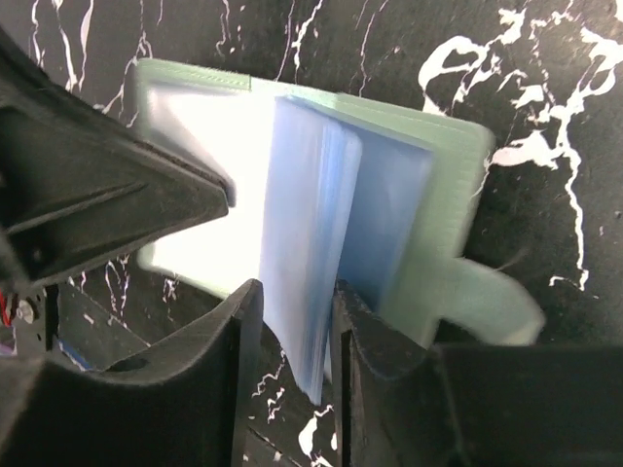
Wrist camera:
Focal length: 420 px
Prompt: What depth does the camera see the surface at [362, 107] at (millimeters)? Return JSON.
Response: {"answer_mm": 152}

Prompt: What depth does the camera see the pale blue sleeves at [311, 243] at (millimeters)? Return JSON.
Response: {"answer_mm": 152}

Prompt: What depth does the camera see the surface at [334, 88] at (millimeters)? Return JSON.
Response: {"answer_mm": 161}

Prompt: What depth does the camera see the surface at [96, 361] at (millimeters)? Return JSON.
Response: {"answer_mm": 312}

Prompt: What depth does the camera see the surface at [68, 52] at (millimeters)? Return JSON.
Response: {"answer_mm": 237}

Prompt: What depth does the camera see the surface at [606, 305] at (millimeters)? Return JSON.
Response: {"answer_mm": 131}

